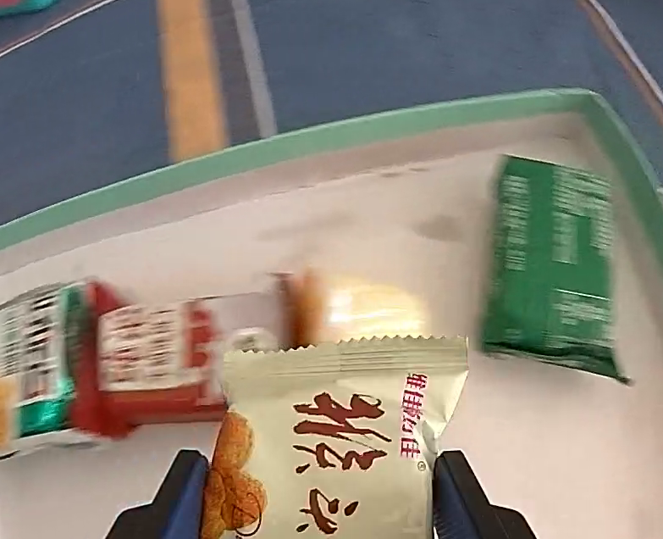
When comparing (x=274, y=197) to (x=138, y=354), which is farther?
(x=274, y=197)

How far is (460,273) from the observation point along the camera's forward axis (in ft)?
0.63

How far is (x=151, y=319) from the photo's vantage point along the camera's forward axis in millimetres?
170

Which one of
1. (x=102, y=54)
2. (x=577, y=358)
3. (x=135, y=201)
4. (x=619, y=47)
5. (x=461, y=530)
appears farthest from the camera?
(x=102, y=54)

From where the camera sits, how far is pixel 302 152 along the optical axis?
198 mm

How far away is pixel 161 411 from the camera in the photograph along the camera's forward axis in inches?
6.27

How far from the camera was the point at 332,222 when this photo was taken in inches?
8.13

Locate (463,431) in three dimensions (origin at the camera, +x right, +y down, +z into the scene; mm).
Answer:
(46, 55, 169)

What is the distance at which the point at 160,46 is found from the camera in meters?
0.26

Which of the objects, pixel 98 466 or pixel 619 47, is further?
pixel 619 47

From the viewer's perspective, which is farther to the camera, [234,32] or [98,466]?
[234,32]

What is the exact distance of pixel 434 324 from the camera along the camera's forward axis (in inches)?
7.31

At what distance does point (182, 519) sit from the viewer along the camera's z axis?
0.09 metres

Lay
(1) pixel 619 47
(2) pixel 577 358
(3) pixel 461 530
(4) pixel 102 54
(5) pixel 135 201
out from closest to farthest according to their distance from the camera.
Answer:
(3) pixel 461 530 → (2) pixel 577 358 → (5) pixel 135 201 → (1) pixel 619 47 → (4) pixel 102 54

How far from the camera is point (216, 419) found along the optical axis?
166 millimetres

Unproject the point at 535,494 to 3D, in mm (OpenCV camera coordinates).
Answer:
(72, 76, 158)

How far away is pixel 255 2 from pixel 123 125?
0.10 meters

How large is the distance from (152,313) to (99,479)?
7.0 cm

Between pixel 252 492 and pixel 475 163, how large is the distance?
0.534 feet

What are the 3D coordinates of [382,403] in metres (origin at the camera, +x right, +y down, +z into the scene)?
(0.011, 0.029, 0.109)

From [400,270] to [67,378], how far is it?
12.8cm

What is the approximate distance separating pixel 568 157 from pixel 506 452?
128 mm

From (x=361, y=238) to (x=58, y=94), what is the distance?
0.20 metres
